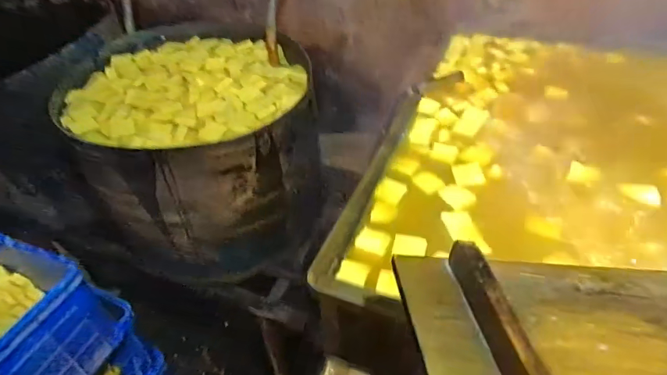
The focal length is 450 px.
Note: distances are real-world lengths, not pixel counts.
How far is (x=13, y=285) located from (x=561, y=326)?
130.9 cm

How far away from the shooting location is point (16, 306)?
1150mm

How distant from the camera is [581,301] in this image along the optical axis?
48.4 cm

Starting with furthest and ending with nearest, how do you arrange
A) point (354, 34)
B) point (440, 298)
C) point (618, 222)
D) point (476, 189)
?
point (354, 34)
point (476, 189)
point (618, 222)
point (440, 298)

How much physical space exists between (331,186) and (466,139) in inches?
22.77

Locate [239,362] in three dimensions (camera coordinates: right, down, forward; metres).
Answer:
(-0.317, 0.587, 1.500)

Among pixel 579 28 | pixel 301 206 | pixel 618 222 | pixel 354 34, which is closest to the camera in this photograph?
pixel 618 222

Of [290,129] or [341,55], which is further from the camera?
[341,55]

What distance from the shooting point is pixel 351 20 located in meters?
1.556

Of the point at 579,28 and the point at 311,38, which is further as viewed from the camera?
the point at 311,38

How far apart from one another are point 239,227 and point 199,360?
65.4 centimetres

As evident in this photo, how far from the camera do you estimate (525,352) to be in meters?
0.356

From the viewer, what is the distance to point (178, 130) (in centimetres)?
94.6

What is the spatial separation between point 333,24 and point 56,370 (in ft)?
4.241

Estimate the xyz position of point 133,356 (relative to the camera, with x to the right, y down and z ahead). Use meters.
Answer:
(-0.535, 0.451, 1.190)

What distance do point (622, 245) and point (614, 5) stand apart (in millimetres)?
836

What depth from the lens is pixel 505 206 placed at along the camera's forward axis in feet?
2.680

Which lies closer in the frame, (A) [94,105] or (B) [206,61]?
(A) [94,105]

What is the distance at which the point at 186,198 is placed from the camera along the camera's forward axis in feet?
2.901

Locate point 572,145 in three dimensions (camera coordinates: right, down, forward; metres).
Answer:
(0.503, -0.088, 0.938)

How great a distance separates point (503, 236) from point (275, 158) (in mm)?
463

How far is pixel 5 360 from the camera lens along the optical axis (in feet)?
2.608

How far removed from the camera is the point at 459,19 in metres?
1.416
